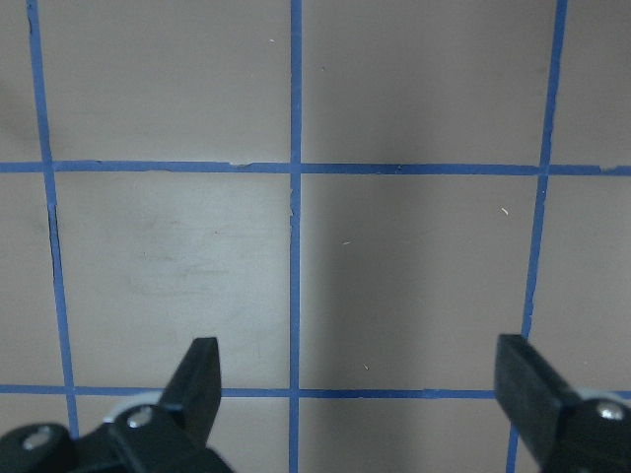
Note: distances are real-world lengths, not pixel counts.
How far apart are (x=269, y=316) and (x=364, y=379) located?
0.120m

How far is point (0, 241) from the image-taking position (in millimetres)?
454

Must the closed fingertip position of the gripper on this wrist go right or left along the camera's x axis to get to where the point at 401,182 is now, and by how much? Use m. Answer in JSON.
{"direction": "right", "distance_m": 0.064}

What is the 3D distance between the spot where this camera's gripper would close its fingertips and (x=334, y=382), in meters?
0.347

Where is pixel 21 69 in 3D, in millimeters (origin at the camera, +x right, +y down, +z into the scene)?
(-278, -152, 421)

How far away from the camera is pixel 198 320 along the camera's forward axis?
471 mm

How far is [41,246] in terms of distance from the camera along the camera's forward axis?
45.5 centimetres

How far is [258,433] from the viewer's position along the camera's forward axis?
497 mm

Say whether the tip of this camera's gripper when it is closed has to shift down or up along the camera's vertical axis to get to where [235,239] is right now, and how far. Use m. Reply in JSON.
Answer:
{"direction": "up", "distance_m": 0.034}

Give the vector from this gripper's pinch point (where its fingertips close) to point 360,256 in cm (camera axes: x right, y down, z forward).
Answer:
(2.5, -1.7, 29.9)

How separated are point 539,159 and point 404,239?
0.487 ft

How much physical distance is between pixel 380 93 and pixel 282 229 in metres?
0.158

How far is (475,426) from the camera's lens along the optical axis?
1.629 feet

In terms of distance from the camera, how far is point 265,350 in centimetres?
47.8

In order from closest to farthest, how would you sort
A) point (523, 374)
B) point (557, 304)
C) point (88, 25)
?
point (523, 374) < point (88, 25) < point (557, 304)

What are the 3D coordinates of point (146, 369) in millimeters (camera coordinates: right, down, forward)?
(-185, 140, 481)

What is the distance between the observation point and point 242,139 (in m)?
0.434

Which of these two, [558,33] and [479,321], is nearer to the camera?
[558,33]

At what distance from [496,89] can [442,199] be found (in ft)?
0.368

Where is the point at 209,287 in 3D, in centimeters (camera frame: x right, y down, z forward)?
(-11.5, 5.3, 46.4)

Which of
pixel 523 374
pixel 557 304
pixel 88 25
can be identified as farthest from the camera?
pixel 557 304

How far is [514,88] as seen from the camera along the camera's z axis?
426 mm

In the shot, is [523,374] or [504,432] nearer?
[523,374]

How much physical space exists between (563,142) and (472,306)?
181 millimetres

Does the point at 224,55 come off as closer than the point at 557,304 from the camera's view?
Yes

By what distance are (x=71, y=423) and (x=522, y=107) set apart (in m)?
0.561

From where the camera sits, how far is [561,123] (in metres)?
0.432
